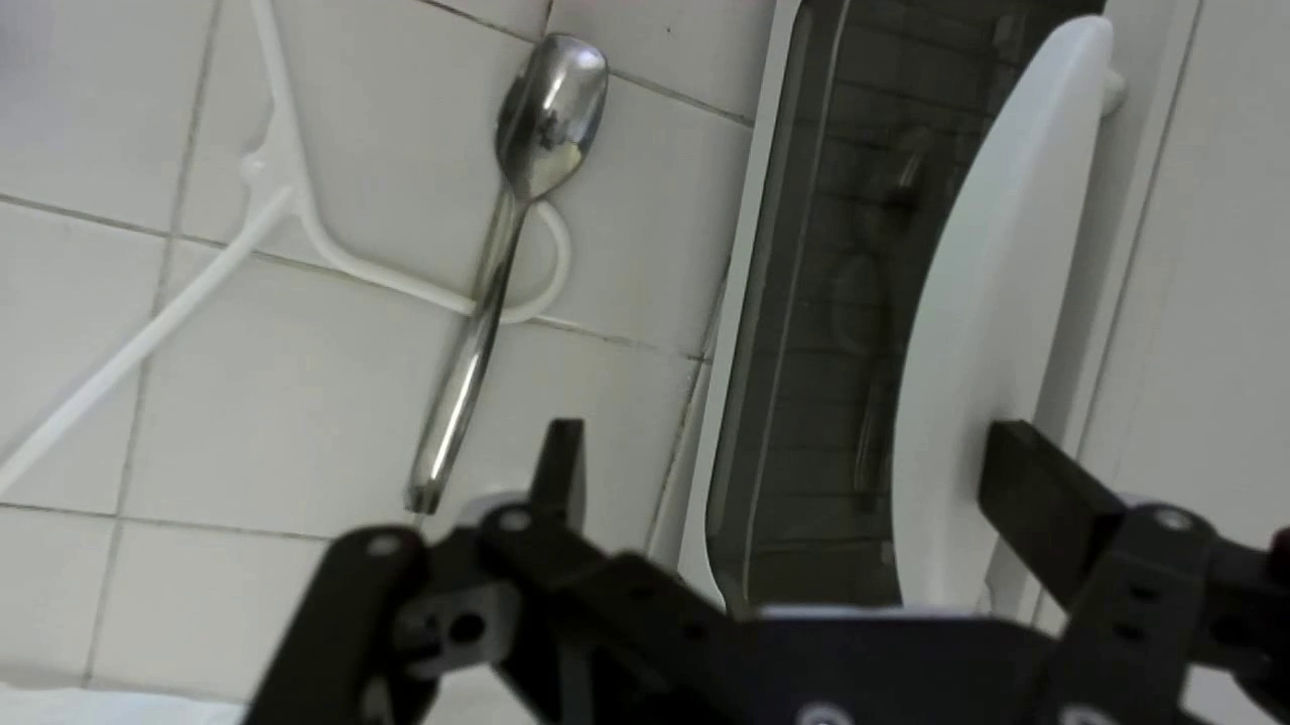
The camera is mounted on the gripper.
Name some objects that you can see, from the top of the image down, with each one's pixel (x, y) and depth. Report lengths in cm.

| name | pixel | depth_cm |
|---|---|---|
| metal spoon | [549, 118] | 28.3 |
| white plastic hanger | [277, 178] | 27.8 |
| white appliance with handle | [1024, 277] | 15.4 |
| white plastic hanger | [984, 331] | 15.5 |

